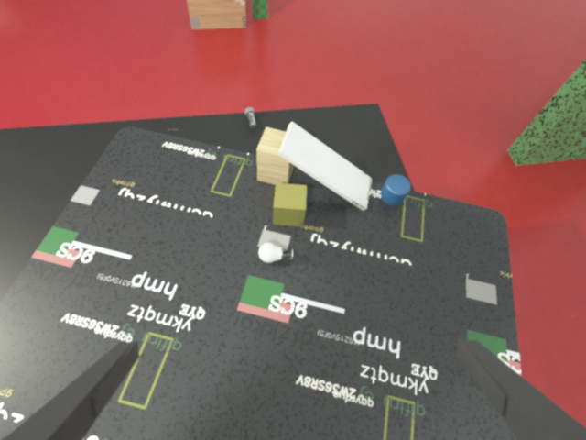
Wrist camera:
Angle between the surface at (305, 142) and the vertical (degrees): 60
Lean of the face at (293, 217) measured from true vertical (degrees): 0
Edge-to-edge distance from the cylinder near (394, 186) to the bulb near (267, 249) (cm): 15.5
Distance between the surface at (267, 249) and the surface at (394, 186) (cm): 19.4
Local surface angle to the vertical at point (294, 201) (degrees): 90
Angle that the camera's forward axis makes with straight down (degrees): 31
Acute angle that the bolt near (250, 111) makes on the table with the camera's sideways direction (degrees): 77
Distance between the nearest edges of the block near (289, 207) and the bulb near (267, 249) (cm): 3.4
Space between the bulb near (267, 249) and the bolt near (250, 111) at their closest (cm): 20.7
